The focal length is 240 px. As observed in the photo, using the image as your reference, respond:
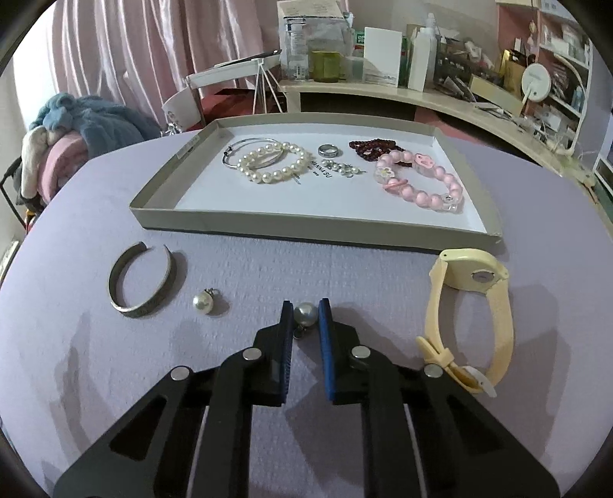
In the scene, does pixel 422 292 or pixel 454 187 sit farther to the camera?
pixel 454 187

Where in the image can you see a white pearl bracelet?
(274, 165)

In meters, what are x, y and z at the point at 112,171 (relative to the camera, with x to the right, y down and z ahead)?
(-0.332, -0.135, 0.288)

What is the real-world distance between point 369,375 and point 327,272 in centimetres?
8.5

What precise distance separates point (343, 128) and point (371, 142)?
49 millimetres

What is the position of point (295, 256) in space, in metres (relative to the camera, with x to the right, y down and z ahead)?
(-0.007, 0.004, 0.155)

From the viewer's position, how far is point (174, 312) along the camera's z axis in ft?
0.432

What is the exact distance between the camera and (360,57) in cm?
50.0

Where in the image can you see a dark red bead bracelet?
(374, 148)

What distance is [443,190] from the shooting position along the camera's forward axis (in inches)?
7.55

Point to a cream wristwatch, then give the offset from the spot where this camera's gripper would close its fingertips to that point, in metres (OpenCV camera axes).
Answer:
(469, 307), offset (0.104, 0.000, -0.007)

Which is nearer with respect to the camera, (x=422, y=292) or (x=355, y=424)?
(x=355, y=424)

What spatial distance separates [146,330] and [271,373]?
4.20 inches

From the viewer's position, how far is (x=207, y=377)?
0.070 meters

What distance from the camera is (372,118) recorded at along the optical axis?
251 millimetres

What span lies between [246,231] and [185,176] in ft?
0.421

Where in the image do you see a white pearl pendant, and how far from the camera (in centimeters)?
(203, 303), 12.8 centimeters

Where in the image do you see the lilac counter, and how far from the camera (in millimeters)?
(268, 268), 150 millimeters

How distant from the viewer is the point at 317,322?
125 mm

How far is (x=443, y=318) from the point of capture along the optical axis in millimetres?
120

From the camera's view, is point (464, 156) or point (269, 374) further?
point (464, 156)

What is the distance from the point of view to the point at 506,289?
0.094m

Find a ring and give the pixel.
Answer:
[328, 149]
